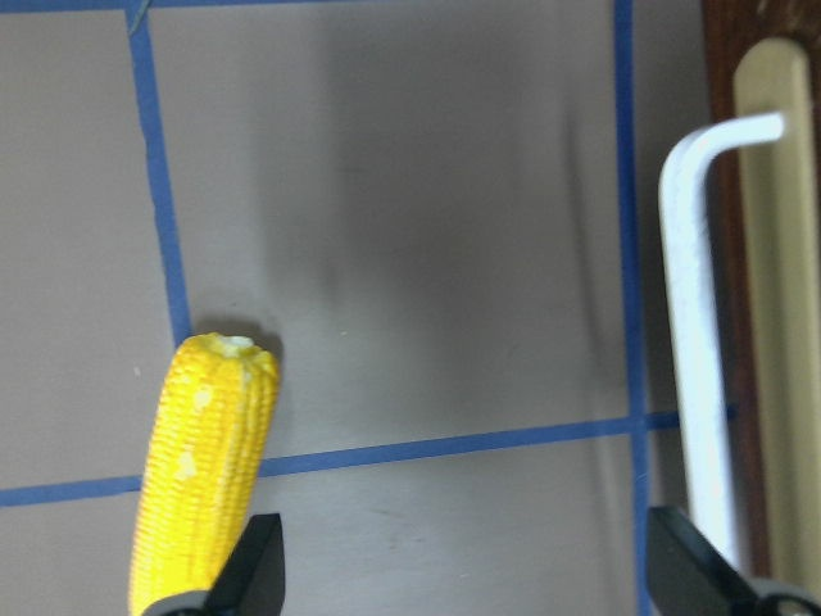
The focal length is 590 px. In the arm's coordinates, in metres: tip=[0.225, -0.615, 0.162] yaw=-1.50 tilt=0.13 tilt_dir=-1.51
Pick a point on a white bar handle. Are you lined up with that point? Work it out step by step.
White bar handle: pixel (683, 205)
Going straight down, the gripper lands at: (400, 381)
Error right in the picture ~ 0.069 m
Error up in the picture ~ 0.084 m
Picture right, in the arm's axes = (cos(yaw), sin(yaw)) = (cos(-1.50), sin(-1.50)) = (0.071, -0.997)
Picture up, in the arm's axes = (-sin(yaw), cos(yaw)) = (0.997, 0.071)
Move = error right * picture right + error up * picture up = 0.069 * (0.071, -0.997) + 0.084 * (0.997, 0.071) = (0.089, -0.063) m
Target = tip + move = (0.225, -0.615) + (0.089, -0.063) = (0.314, -0.678) m
Length of the move = sqrt(0.089**2 + (-0.063)**2) = 0.109 m
Lined up (within 0.02 m)? 0.109 >= 0.02, so no
